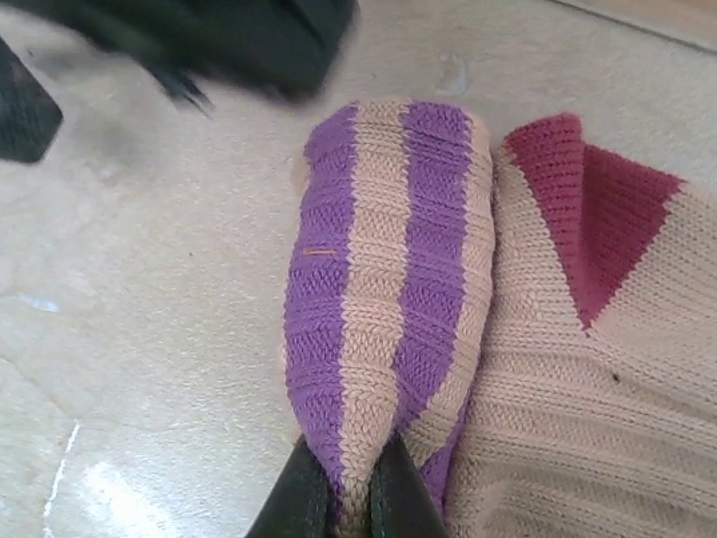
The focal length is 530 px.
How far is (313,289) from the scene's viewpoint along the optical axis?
0.090 metres

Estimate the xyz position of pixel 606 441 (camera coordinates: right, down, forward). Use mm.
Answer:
(50, 35, 106)

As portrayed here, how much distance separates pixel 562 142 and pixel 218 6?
7.7cm

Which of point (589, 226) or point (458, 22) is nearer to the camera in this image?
point (589, 226)

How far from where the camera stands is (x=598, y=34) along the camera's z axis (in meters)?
0.144

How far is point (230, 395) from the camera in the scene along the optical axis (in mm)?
126

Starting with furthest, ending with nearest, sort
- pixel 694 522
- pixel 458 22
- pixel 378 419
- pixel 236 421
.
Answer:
pixel 458 22
pixel 236 421
pixel 694 522
pixel 378 419

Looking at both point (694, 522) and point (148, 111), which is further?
point (148, 111)

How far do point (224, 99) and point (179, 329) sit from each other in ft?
0.233

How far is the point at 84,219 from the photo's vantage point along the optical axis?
152mm

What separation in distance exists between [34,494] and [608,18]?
19.4 cm

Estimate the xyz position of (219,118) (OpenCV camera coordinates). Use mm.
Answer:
(-41, -45, 156)

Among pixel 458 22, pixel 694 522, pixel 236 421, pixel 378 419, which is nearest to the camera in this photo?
pixel 378 419

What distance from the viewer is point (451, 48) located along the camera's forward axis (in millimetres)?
151

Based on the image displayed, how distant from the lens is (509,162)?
121mm

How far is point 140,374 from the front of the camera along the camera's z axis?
0.434 feet

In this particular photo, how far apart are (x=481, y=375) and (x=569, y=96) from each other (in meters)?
0.078

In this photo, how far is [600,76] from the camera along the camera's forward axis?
0.459 ft

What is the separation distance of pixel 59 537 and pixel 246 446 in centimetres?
5.1

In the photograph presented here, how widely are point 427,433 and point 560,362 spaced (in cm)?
3.7

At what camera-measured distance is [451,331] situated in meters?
0.093

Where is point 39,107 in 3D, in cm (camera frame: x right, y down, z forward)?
(-7.4, -3.7, 11.9)
